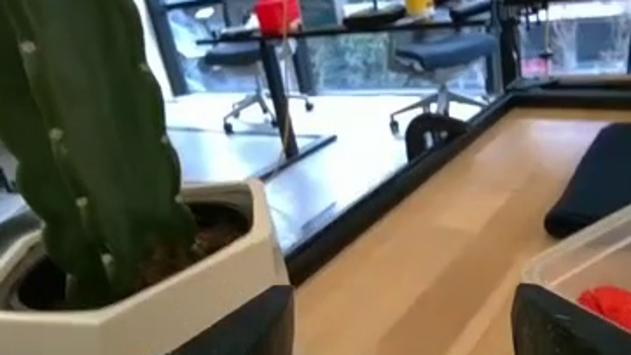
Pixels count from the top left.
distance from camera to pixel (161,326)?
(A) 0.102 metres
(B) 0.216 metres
B

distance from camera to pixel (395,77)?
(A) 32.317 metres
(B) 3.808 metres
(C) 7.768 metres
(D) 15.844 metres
B

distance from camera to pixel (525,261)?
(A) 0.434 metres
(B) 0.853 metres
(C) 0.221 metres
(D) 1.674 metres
A

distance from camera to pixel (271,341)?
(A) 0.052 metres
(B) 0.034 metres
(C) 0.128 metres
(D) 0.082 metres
D

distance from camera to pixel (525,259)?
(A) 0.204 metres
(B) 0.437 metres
B

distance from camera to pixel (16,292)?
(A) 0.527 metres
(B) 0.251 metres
B

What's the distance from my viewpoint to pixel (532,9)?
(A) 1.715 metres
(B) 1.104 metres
B

